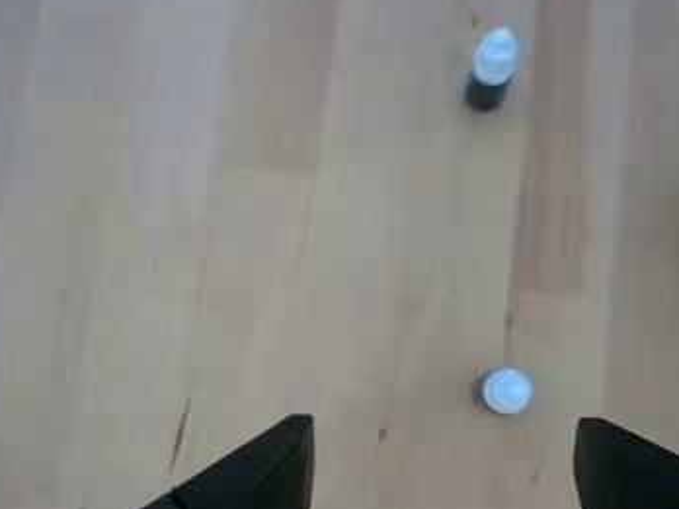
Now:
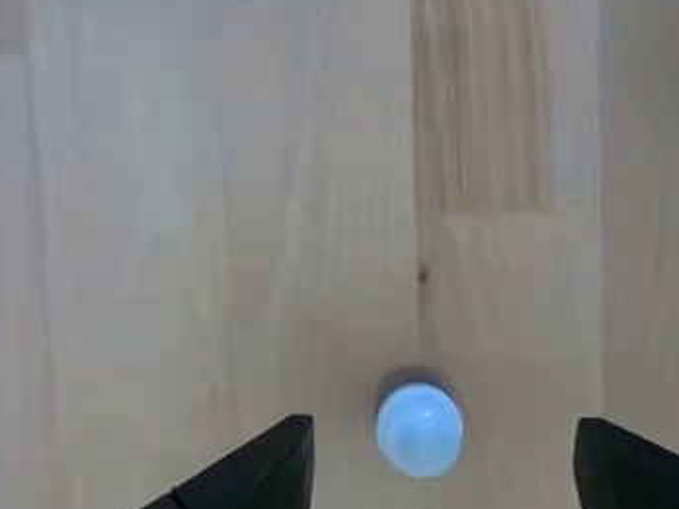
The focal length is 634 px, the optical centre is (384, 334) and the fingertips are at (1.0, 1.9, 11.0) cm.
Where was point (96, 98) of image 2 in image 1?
[345, 202]
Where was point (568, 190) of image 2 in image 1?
[595, 285]
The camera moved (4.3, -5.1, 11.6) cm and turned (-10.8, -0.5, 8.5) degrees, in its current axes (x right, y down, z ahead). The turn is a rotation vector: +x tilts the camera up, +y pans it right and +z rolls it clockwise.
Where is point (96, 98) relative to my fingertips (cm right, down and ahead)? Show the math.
In image 1: (345, 202)
Lens distortion: small
Without the rotation = (345, 202) rotated by (10.8, 0.5, -8.5) degrees = (319, 79)
Shift in x = 319 - 96 = 223 px
Pixels from centre = 319 - 384 = -65 px
Depth = (focal length × move right - pixels from centre × move ahead) / shift = (634 × 4.3 - (-65) × 11.6) / 223 = (2726.2 - (-754)) / 223 = 3480.2 / 223 = 15.6 cm
Right of the camera = (x - centre x) × depth / focal length = (96 - 384) × 15.6 / 634 = -7.1 cm
Down from the camera = (y - centre y) × depth / focal length = (98 - 334) × 15.6 / 634 = -5.8 cm
Offset = (right, down, depth) - fingertips = (-7.1, -5.8, 15.6) - (1.0, 1.9, 11.0) = (-8.1, -7.7, 4.6) cm
If I closed now, would that point be between the fingertips? no
